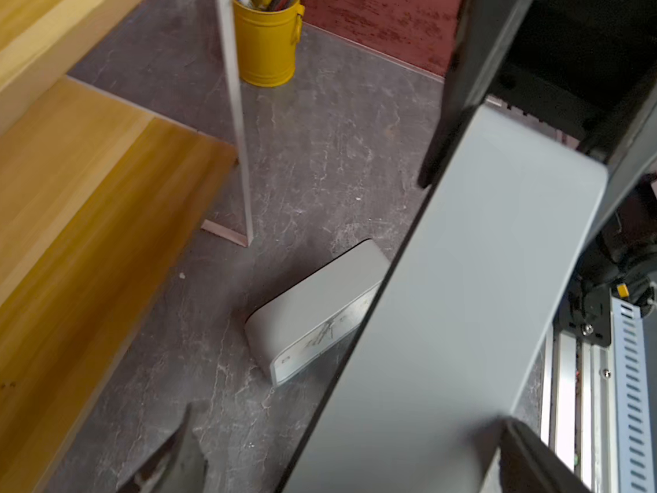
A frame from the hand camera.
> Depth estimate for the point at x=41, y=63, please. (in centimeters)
roughly 12.8 centimetres
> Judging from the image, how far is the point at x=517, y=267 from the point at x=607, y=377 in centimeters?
roughly 47.5 centimetres
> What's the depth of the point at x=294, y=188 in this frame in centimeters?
roughly 51.6 centimetres
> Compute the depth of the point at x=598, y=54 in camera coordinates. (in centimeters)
roughly 13.7 centimetres
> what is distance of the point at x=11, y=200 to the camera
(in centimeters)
roughly 28.9 centimetres
